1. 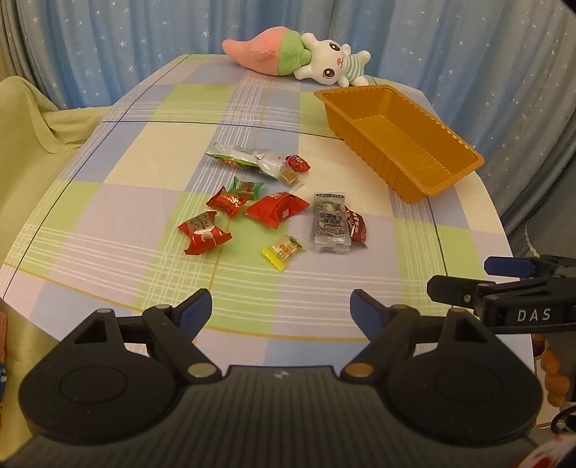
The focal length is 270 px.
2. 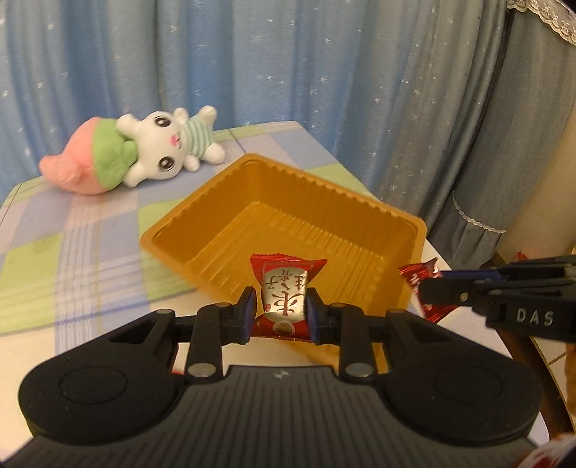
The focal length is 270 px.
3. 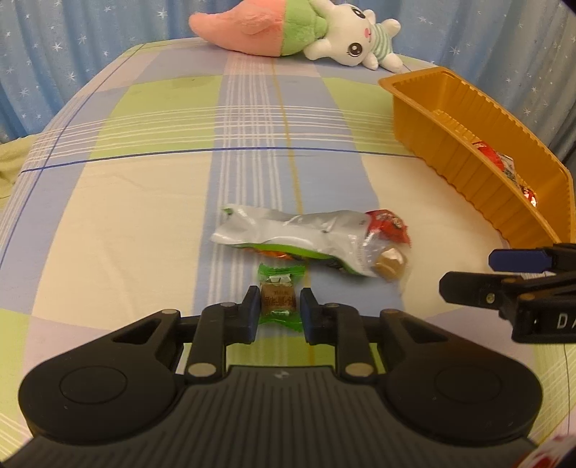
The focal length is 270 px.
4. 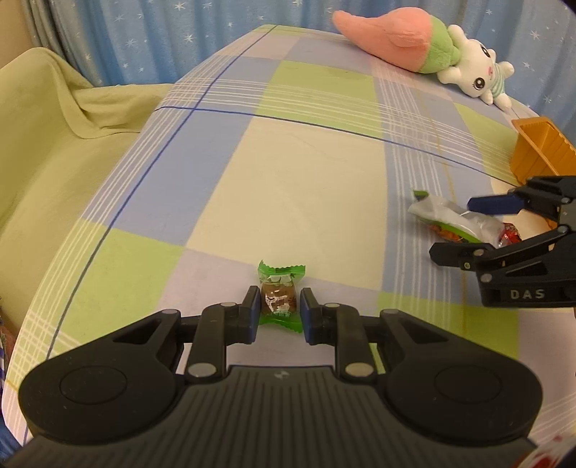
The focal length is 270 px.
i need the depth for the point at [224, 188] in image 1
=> 34.5 cm
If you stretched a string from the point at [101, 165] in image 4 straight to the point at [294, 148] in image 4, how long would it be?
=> 76.8 cm
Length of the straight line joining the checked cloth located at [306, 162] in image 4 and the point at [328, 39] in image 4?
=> 42.0 cm
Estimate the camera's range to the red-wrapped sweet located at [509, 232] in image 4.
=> 19.4 cm
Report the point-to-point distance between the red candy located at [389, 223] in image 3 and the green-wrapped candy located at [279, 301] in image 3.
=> 10.7 cm
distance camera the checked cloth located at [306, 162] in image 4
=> 24.6 cm
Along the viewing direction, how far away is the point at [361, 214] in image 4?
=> 21.6 cm
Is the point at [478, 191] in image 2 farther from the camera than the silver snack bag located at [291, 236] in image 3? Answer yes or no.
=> yes
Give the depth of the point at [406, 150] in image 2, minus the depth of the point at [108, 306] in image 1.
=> 84.6 cm
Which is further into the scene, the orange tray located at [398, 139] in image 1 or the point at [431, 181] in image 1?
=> the orange tray located at [398, 139] in image 1
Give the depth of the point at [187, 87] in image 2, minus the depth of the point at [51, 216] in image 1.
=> 26.7 cm
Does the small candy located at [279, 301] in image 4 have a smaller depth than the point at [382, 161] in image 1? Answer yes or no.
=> yes
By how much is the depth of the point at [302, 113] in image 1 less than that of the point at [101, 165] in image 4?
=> 21.5 cm
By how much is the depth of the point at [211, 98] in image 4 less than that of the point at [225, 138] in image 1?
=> 12.9 cm
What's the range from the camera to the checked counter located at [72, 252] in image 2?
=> 31.9 cm
